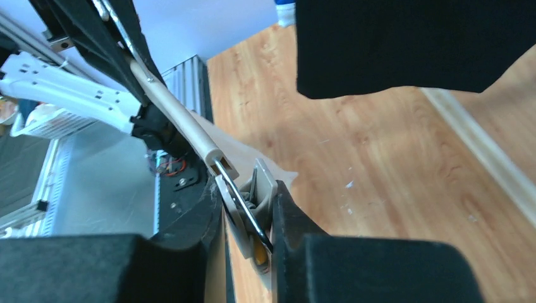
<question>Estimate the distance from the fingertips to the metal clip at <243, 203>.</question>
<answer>1.6 in</answer>
